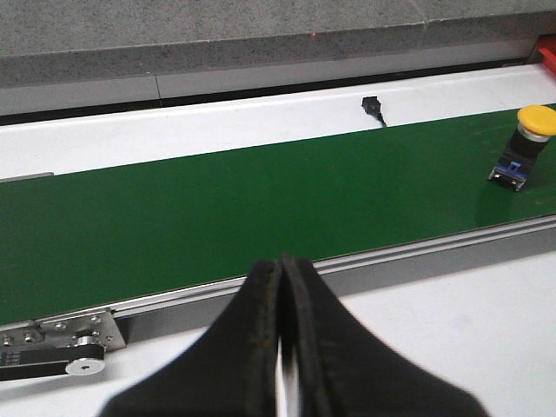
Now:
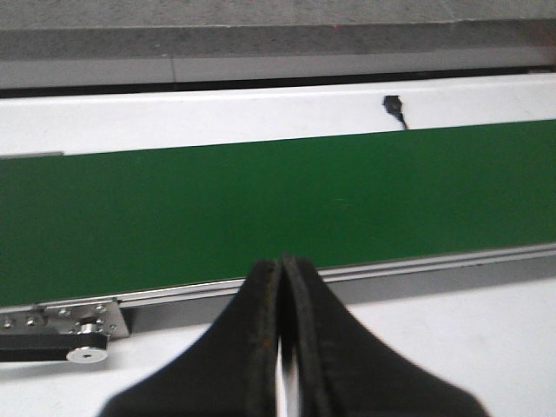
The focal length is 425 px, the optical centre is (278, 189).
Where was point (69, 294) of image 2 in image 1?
[65, 307]
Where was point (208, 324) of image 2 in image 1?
[206, 327]
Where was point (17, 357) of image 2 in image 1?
[20, 371]
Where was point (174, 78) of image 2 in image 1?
[159, 95]
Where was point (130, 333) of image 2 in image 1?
[127, 343]
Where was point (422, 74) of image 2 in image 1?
[400, 75]
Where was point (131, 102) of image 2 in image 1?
[118, 121]
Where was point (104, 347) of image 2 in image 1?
[102, 358]
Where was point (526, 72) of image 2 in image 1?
[499, 66]
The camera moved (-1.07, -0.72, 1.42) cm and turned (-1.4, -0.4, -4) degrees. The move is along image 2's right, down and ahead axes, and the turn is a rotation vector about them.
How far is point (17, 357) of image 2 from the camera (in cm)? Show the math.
In image 1: (20, 371)
Lens distortion: small
Without the rotation = (20, 371) rotated by (1.4, 0.4, 4) degrees = (15, 340)
Parallax in y = 340 - 357 = -17 px
Pixels from centre = 340 - 189 = 151 px
Depth = (focal length * move down - pixels from centre * move ahead) / parallax = (425 * (-0.72) - 151 * 1.42) / (-17) = (-306 - 214.42) / (-17) = -520.42 / (-17) = 30.6 cm
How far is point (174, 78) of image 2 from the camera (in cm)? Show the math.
In image 1: (159, 95)
Lens distortion: small
Without the rotation = (159, 95) rotated by (1.4, 0.4, 4) degrees = (169, 76)
Parallax in x = 169 - 174 = -5 px, too small to triangulate
Depth by eye: about 57.4 cm
